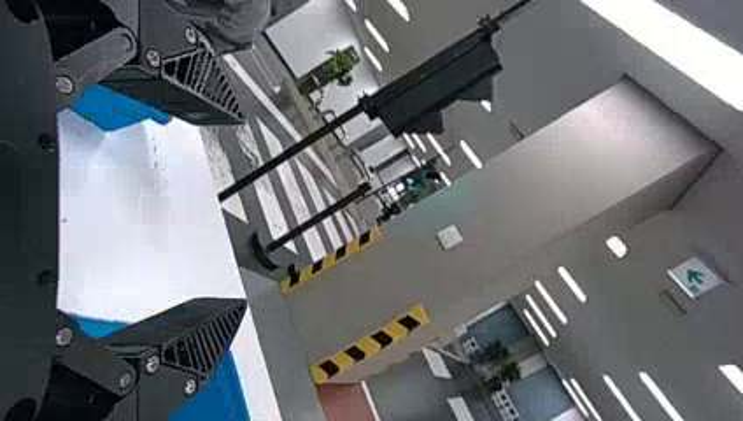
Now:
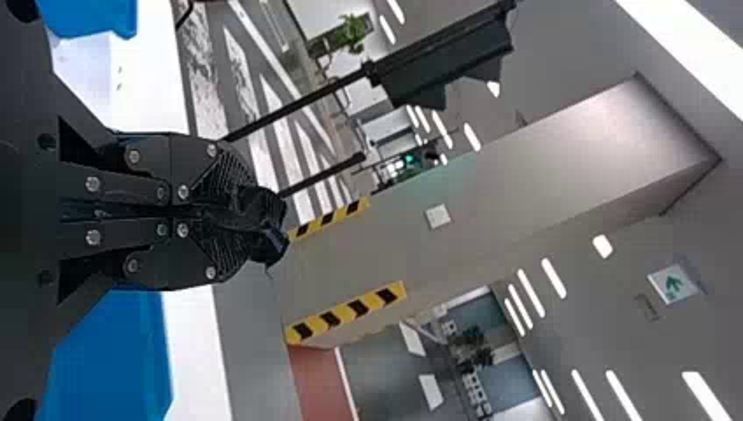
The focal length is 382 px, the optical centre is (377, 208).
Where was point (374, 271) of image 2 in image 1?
[391, 298]
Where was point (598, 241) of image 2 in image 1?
[611, 242]
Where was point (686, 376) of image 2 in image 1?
[724, 370]
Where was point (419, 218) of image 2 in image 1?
[432, 241]
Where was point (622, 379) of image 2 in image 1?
[657, 380]
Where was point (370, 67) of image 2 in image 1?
[367, 101]
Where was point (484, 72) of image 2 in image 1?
[477, 93]
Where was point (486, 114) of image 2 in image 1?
[482, 131]
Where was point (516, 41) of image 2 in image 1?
[502, 59]
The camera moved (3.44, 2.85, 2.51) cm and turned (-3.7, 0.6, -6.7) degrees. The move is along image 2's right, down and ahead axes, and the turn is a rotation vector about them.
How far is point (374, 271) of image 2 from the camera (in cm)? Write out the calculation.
Match in image 1: (391, 298)
Lens distortion: small
Without the rotation = (391, 298) rotated by (3.7, -0.6, 6.7) degrees = (378, 273)
Parallax in x = 378 - 374 = 4 px, too small to triangulate
Depth ~ 236.3 cm
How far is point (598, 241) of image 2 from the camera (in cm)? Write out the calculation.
Match in image 1: (611, 242)
Lens distortion: small
Without the rotation = (611, 242) rotated by (3.7, -0.6, 6.7) degrees = (600, 244)
Parallax in y = 244 - 241 = 3 px, too small to triangulate
Depth ~ 396.9 cm
